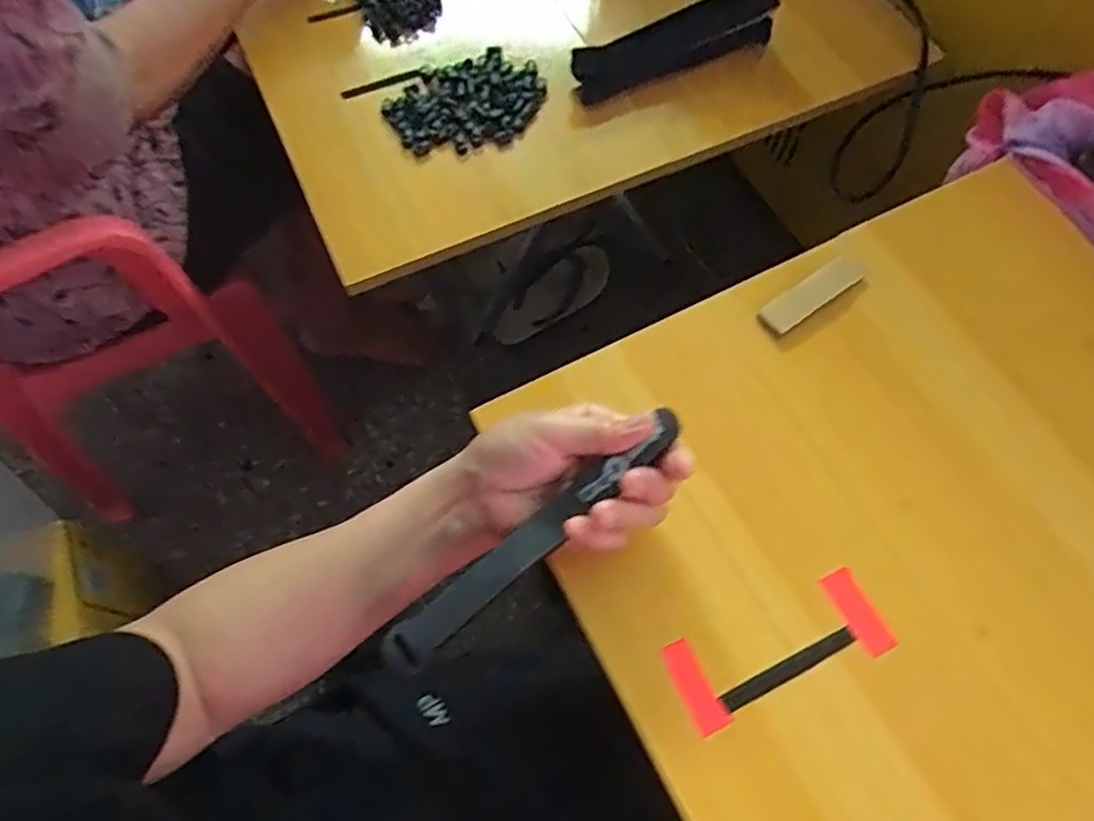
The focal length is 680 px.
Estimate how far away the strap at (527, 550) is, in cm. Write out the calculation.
Edge pixels: (385, 663), (675, 414)
Real size ≈ 20.3 cm
Size in the image = √((675 - 385)² + (663 - 414)²) = 382 px
Depth = focal length × real size / size in the image = 680 × 20.3 / 382 = 36.1 cm
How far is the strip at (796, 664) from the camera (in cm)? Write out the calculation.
Edge pixels: (723, 706), (851, 633)
Real size ≈ 8.1 cm
Size in the image = √((851 - 723)² + (706 - 633)²) = 147 px
Depth = focal length × real size / size in the image = 680 × 8.1 / 147 = 37.5 cm
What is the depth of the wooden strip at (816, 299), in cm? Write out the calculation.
Edge pixels: (765, 326), (856, 263)
Real size ≈ 7.7 cm
Size in the image = √((856 - 765)² + (326 - 263)²) = 111 px
Depth = focal length × real size / size in the image = 680 × 7.7 / 111 = 47.2 cm
